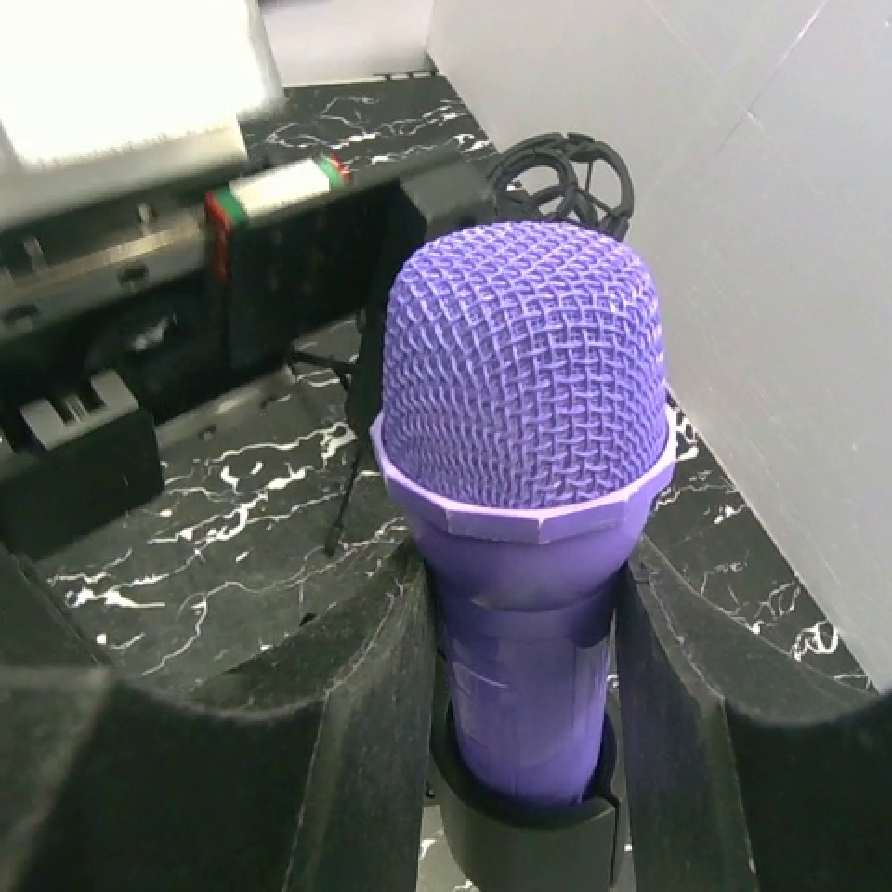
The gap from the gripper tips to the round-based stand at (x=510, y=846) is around 62 mm.
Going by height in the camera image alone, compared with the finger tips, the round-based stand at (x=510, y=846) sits lower.
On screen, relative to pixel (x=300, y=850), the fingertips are higher.
